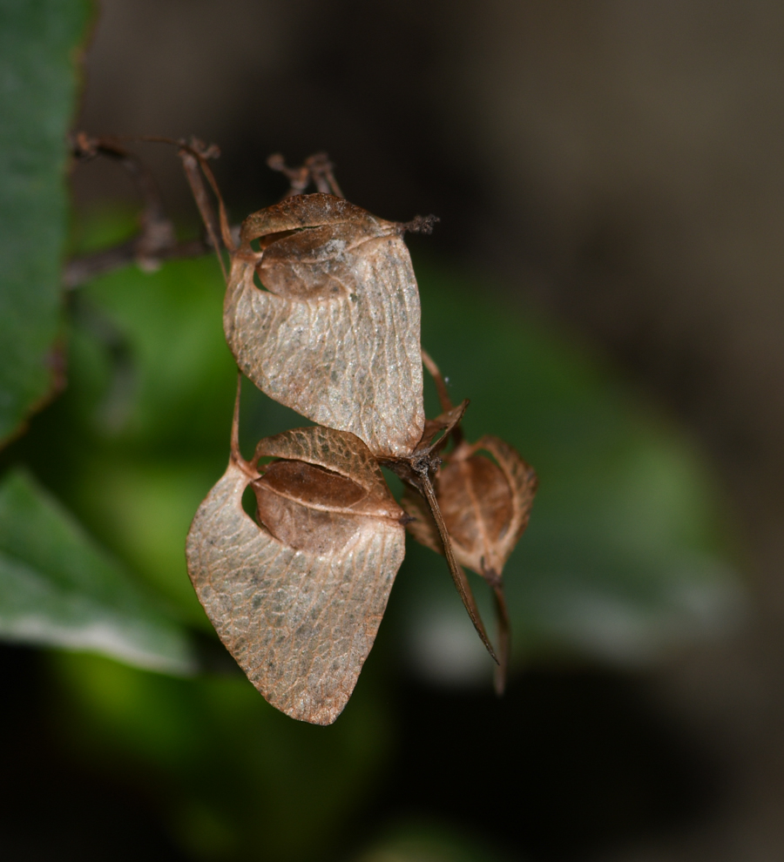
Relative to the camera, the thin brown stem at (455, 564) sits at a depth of 0.083 meters.
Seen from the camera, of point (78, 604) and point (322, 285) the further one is point (78, 604).
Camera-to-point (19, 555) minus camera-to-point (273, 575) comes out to 0.027 meters.
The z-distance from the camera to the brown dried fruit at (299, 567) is 0.089 meters.
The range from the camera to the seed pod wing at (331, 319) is 0.087 meters.
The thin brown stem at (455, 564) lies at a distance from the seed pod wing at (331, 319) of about 0.018 meters.
